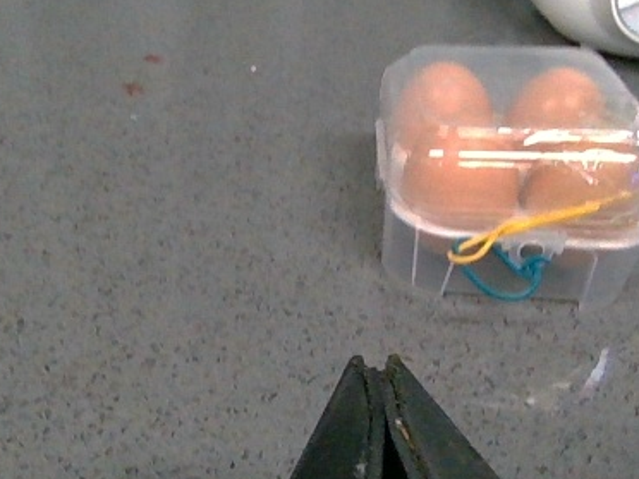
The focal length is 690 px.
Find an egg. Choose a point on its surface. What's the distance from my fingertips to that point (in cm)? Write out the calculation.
Where the fingertips would meet: pixel (362, 381), depth ≈ 10.2 cm
Egg: pixel (562, 98), depth ≈ 27.6 cm
Ahead = object depth - fingertip depth = 27.6 - 10.2 = 17.4 cm
Right of the fingertips ≈ 9.6 cm
Down from the fingertips ≈ -7.7 cm
Total distance = sqrt(ahead^2 + right^2 + down^2) = sqrt(17.4^2 + 9.6^2 + (-7.7)^2) = 21.3 cm
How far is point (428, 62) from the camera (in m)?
0.29
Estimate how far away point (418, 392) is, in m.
0.09
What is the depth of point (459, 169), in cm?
23.6
